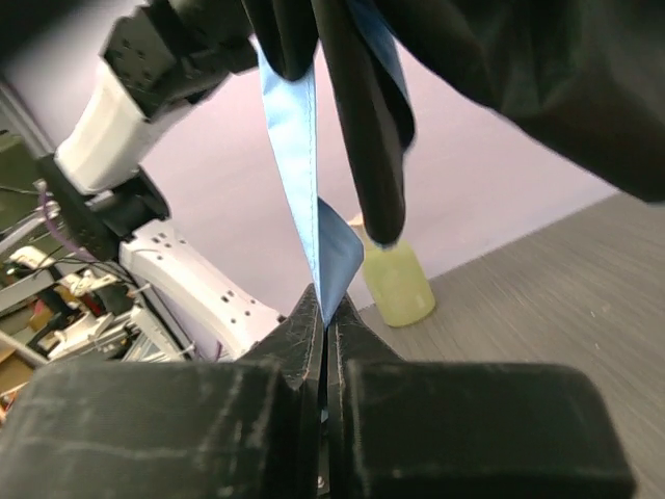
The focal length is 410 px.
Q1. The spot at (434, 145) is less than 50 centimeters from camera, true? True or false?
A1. false

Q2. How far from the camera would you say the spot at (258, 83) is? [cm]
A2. 64.9 centimeters

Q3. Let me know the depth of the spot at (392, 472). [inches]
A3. 1.2 inches

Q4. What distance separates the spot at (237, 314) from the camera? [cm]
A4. 44.7 centimeters

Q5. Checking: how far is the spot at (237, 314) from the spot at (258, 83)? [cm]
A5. 39.3 centimeters

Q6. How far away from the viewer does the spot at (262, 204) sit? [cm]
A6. 72.1 centimeters

